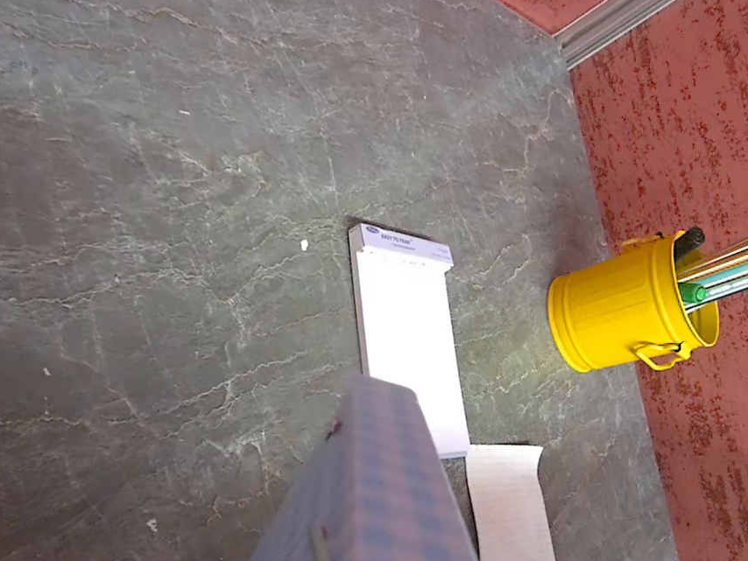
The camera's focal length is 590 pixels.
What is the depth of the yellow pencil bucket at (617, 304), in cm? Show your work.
Real size ≈ 11.3 cm
Edges: (559, 350), (678, 288)
Size in the image = √((678 − 559)² + (350 − 288)²) = 134 px
Depth = focal length × real size ÷ size in the image = 590 × 11.3 ÷ 134 = 49.8 cm
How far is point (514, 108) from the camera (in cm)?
60.3
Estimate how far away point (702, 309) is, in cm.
53.1
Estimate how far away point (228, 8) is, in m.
0.373
